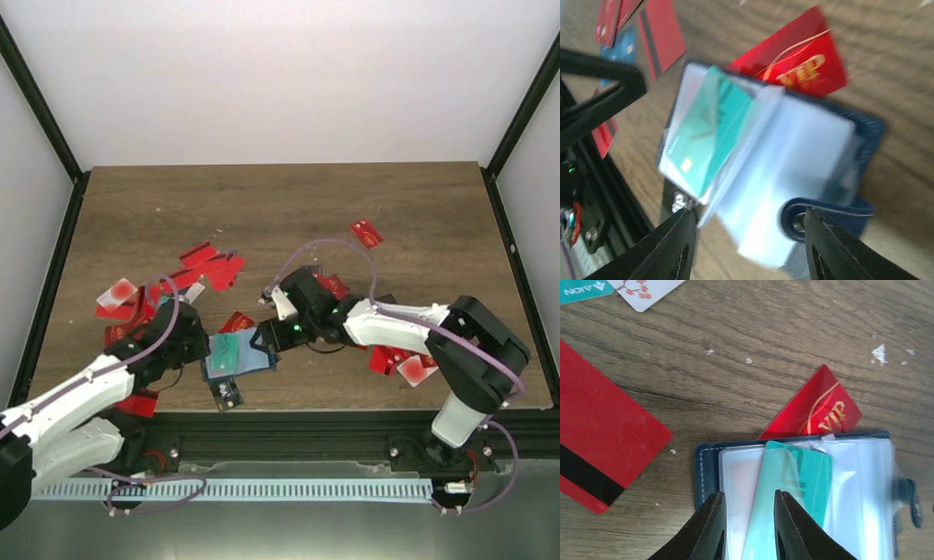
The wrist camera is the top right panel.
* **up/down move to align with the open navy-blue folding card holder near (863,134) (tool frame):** 2.4 cm up
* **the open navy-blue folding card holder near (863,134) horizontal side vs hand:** Right
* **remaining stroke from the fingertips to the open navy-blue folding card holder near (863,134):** 3.7 cm
